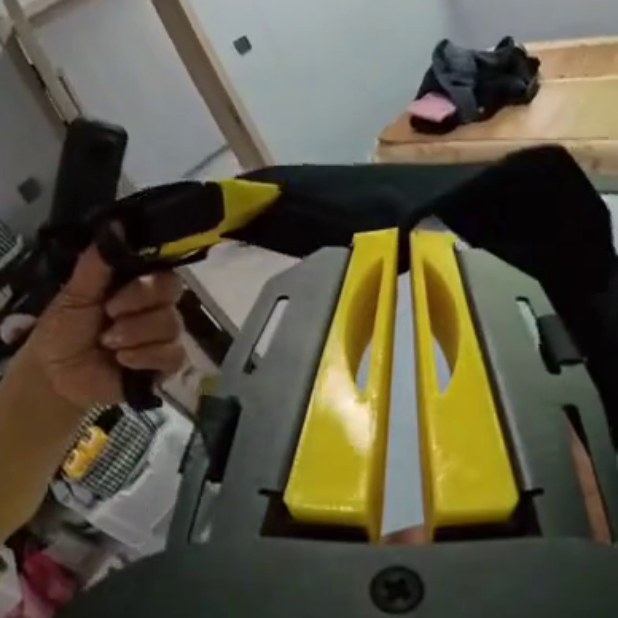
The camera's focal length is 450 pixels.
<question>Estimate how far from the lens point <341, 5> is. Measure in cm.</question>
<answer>approximately 282.8 centimeters</answer>
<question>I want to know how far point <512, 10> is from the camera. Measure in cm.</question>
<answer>approximately 318.7 centimeters</answer>
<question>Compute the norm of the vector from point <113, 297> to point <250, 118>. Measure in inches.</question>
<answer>approximately 106.6 inches</answer>
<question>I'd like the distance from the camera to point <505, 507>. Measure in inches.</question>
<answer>approximately 2.3 inches</answer>
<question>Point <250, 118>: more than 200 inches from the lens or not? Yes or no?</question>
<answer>no</answer>
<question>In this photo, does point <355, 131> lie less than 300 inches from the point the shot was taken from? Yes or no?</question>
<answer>yes</answer>
